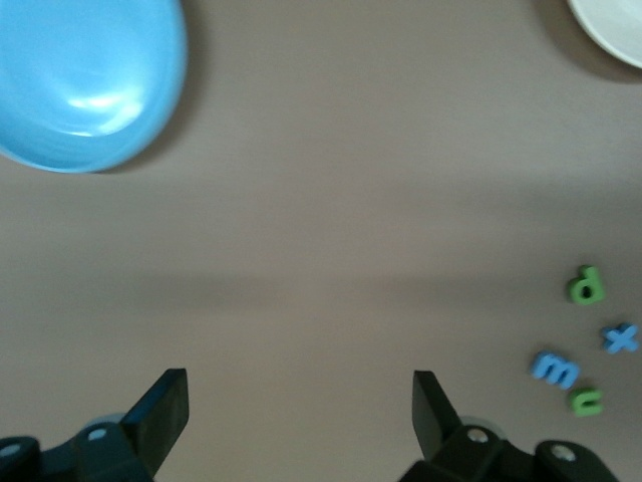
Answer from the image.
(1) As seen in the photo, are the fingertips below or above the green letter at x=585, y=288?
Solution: The fingertips appear below the green letter at x=585, y=288 in the photo.
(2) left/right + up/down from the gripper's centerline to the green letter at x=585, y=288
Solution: Needs 239 mm right and 9 mm up to point at the green letter at x=585, y=288.
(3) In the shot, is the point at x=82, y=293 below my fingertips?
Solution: No.
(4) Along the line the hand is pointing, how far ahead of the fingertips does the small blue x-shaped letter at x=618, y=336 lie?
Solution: 175 mm along the approach axis.
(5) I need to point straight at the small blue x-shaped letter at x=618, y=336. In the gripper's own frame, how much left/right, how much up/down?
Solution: In the gripper's own frame, pointing the fingers straight at the small blue x-shaped letter at x=618, y=336 calls for a shift of 270 mm right and 34 mm down.
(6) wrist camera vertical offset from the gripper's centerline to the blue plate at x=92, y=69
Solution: Approximately 192 mm up.
